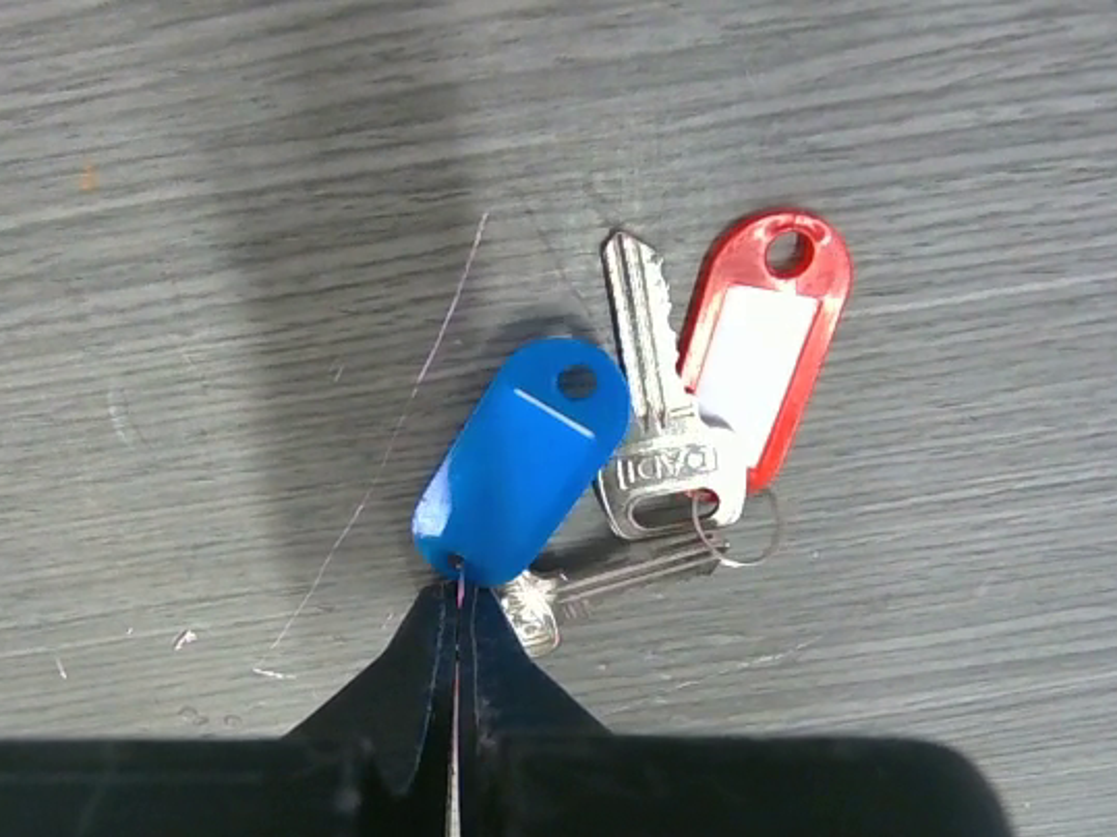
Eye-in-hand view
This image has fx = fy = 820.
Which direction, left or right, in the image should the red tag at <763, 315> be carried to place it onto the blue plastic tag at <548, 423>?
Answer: left
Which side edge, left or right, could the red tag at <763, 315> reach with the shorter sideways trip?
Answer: right
